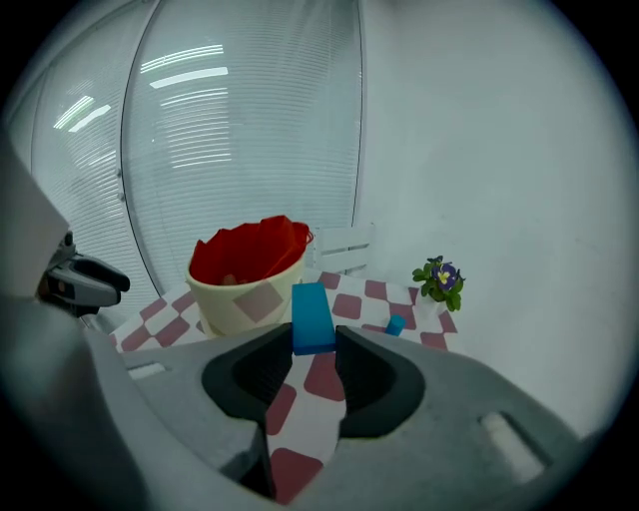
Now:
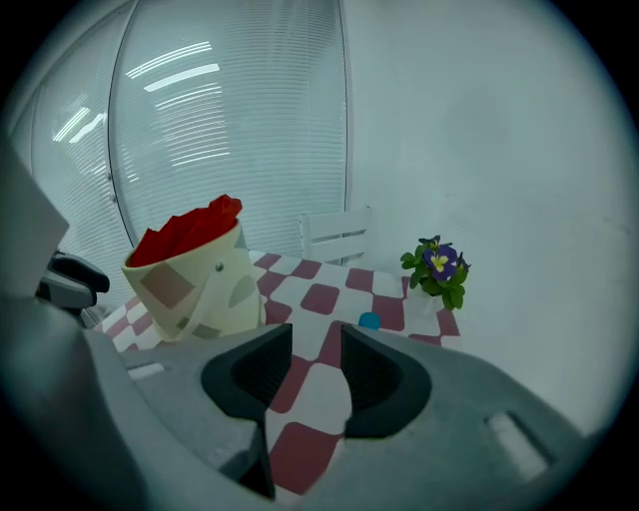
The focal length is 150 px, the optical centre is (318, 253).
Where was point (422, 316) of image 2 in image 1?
[429, 318]
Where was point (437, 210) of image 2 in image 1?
[434, 229]
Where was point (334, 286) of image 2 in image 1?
[357, 296]
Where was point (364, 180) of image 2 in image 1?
[371, 199]
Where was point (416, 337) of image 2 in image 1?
[425, 335]
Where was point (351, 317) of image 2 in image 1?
[377, 321]
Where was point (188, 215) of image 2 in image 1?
[238, 229]
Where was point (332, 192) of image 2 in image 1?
[342, 208]
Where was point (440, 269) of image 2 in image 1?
[444, 282]
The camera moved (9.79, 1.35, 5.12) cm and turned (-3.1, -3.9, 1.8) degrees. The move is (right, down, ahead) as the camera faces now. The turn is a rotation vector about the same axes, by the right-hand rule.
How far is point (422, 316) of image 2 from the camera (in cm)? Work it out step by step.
Match in image 1: (429, 318)
Lens distortion: too large to triangulate
Depth ≈ 25.6 cm
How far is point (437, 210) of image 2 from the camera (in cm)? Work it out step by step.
Match in image 1: (434, 229)
Lens distortion: too large to triangulate
Depth ≈ 51.8 cm
